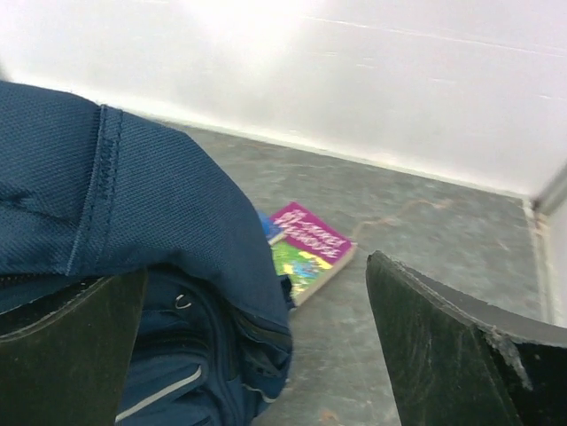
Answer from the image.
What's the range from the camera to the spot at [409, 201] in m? 0.667 meters
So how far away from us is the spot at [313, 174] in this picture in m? 0.699 meters
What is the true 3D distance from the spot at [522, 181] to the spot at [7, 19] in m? 1.030 meters
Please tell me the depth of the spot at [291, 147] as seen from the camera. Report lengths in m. 0.739 meters
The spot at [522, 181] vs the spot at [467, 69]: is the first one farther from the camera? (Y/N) Y
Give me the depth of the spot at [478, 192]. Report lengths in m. 0.685 meters
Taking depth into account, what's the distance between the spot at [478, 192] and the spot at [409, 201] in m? 0.127 meters
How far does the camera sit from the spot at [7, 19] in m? 0.738 meters
